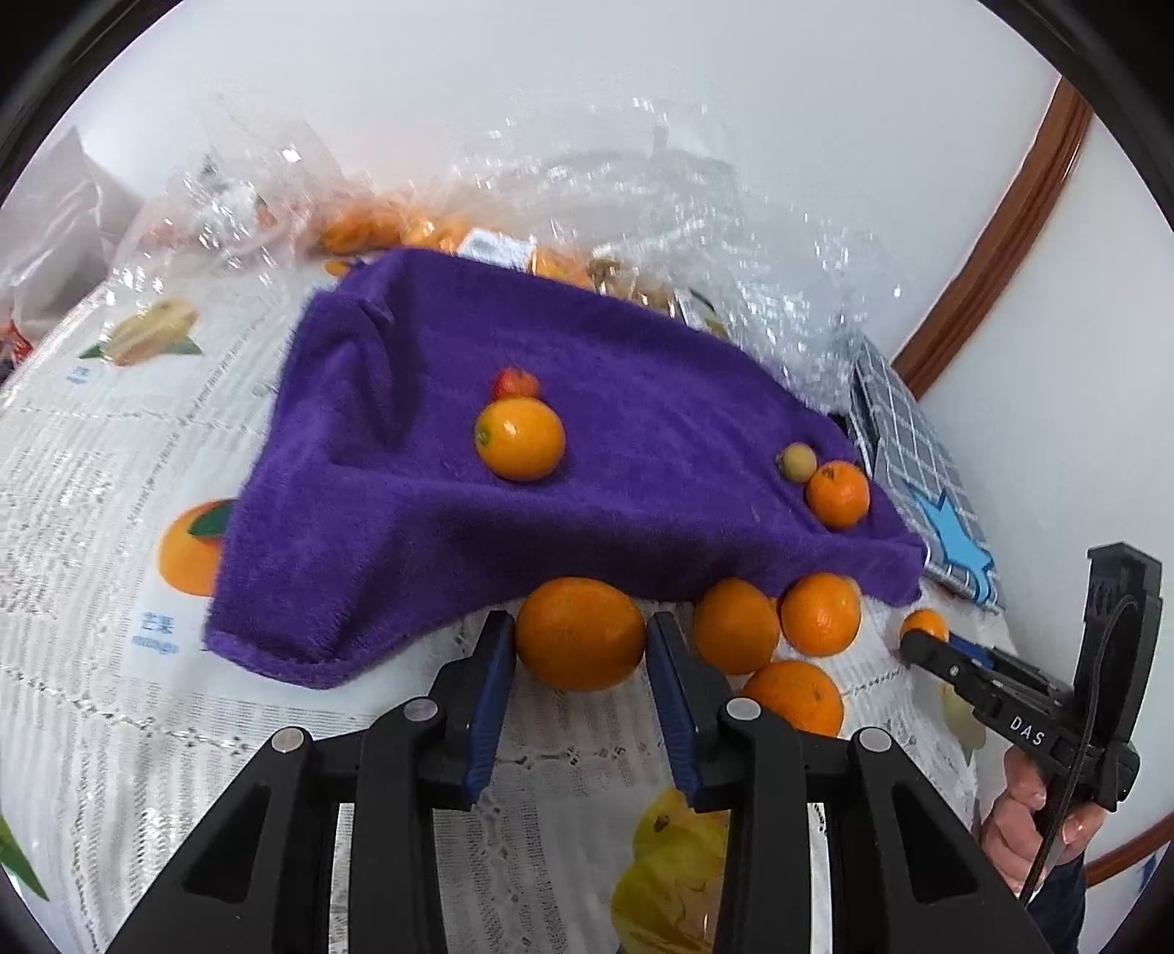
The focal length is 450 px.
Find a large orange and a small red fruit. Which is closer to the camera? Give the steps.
Large orange: pixel (797, 690), depth ≈ 13.0 cm
Small red fruit: pixel (515, 382), depth ≈ 19.4 cm
Depths: 13.0 < 19.4
Closer: large orange
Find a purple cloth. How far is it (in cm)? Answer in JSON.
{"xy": [373, 528], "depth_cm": 10.5}
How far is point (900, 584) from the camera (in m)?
0.230
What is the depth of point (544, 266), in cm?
31.4
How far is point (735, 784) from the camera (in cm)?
6.4
